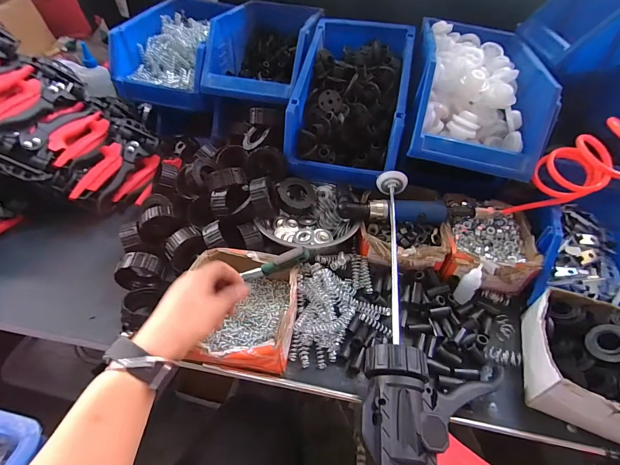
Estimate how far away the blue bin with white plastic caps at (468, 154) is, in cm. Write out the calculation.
Opposite edges: (415, 88), (558, 115)
True span: about 26.4 cm
Apparent span = sqrt((558 - 415)^2 + (115 - 88)^2) = 146 px
Focal length: about 310 px
Depth = focal length * true span / apparent span = 310 * 26.4 / 146 = 56.1 cm
